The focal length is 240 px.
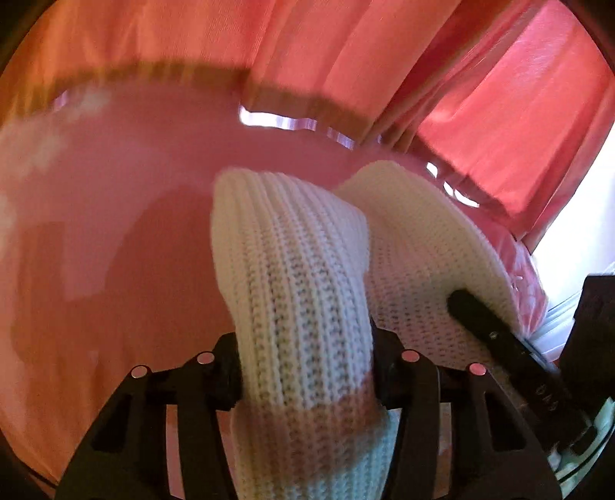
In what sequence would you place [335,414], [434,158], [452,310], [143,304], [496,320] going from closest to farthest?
[335,414], [496,320], [452,310], [143,304], [434,158]

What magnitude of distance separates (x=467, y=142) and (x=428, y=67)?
10.12 inches

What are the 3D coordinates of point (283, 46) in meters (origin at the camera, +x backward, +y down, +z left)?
(-0.263, -0.309, 0.035)

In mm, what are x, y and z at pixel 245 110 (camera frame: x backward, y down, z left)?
(-366, -252, 110)

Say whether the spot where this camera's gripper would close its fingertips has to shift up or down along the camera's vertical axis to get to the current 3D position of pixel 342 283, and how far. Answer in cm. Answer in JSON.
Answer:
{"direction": "up", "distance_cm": 2.2}

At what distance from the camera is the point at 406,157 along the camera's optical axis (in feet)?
1.784

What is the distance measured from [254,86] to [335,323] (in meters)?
0.400

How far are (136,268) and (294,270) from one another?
0.569 ft

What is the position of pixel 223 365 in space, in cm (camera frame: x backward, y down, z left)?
(-7.8, 4.2, 3.1)

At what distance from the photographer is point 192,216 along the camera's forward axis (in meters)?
0.231

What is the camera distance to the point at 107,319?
0.478 feet

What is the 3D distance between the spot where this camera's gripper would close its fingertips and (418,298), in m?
0.068

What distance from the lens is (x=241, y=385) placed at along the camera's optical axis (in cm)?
8.0

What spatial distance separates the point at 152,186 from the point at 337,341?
25.7 cm

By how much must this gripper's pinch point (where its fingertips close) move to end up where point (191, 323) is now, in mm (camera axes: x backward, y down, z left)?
(-50, 26, 98)

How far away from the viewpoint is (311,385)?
0.076 m

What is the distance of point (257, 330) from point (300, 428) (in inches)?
1.63

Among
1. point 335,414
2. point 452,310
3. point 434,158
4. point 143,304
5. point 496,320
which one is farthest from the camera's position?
point 434,158

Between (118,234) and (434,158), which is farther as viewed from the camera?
(434,158)

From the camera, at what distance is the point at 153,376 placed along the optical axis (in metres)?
0.067

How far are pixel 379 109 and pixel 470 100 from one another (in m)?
0.254

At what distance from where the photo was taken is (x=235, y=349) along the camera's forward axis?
86 mm

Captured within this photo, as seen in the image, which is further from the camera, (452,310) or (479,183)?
(479,183)

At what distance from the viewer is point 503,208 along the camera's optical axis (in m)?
0.603

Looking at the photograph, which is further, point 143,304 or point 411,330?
point 143,304

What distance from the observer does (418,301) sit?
0.132 metres

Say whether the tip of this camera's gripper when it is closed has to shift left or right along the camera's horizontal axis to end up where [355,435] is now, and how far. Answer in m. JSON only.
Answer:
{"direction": "right", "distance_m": 0.019}
